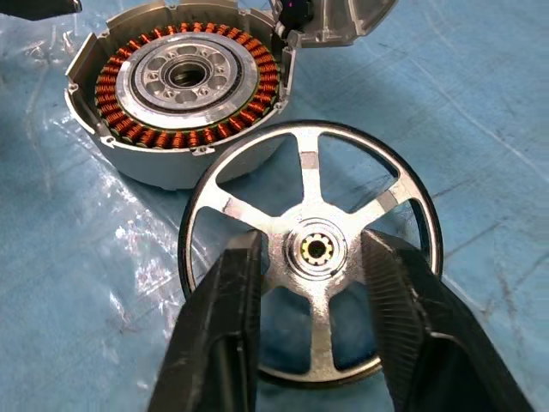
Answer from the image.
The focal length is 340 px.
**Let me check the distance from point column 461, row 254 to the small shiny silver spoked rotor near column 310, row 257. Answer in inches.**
2.9 inches.

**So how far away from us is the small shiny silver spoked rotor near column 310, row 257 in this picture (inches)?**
3.8 inches.

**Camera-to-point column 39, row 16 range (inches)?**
6.7 inches.

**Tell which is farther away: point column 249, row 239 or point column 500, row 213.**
Point column 500, row 213.

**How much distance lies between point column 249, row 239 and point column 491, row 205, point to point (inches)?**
4.5 inches.

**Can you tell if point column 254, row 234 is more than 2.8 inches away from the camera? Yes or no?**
Yes.

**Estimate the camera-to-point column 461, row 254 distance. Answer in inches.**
5.2 inches.

